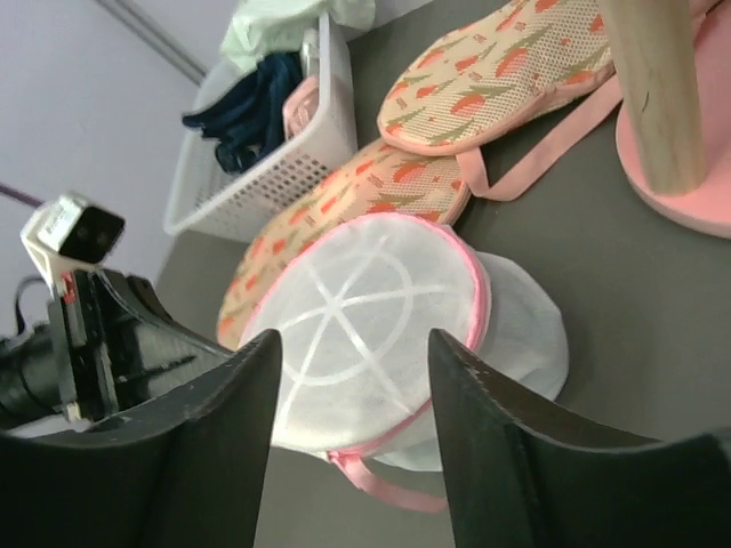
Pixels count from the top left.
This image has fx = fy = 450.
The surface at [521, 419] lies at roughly 77 mm from the camera.
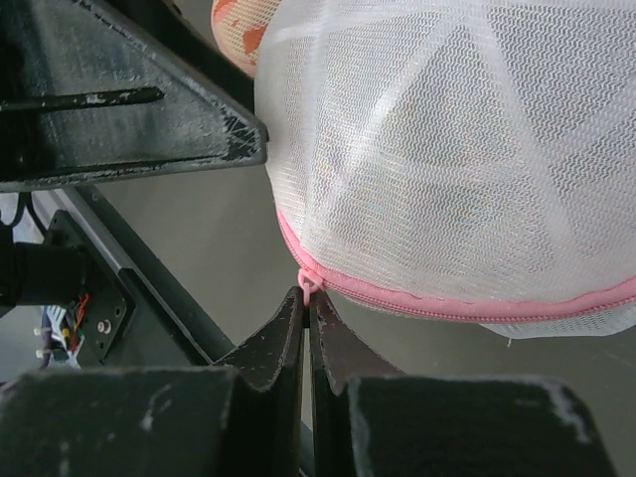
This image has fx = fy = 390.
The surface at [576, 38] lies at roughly 88 mm from the camera.
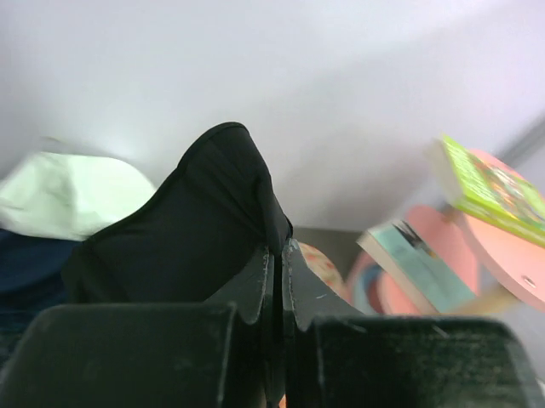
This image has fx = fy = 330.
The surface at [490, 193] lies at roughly 438 mm from the camera.
